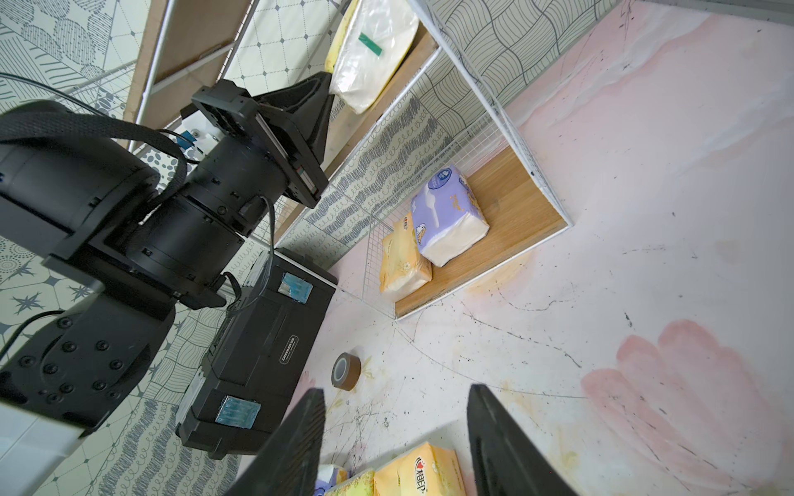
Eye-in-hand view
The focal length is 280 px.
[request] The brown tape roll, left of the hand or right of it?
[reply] left
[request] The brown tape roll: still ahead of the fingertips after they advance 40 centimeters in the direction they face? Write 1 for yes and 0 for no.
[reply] 0
